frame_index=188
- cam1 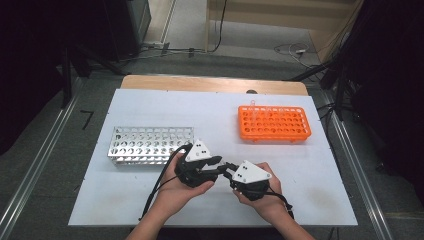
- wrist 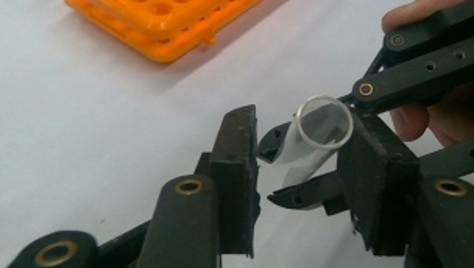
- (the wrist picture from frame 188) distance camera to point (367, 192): 8.0 centimetres.
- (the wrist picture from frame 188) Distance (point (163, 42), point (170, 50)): 1.1 centimetres.
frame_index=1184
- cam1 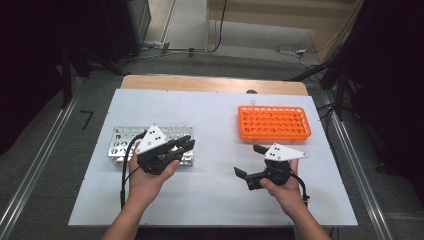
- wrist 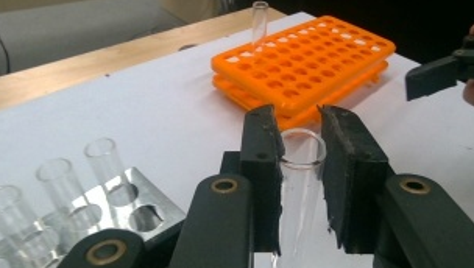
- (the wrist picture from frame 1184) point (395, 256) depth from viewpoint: 7.3 centimetres.
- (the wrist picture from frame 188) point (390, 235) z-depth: 7.6 centimetres.
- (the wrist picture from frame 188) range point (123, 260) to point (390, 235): 5.8 centimetres.
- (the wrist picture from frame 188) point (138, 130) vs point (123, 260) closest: Point (123, 260).
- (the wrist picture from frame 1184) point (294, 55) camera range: 40.7 centimetres.
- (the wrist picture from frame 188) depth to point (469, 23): 11.4 centimetres.
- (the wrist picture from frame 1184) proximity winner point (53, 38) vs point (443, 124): Point (443, 124).
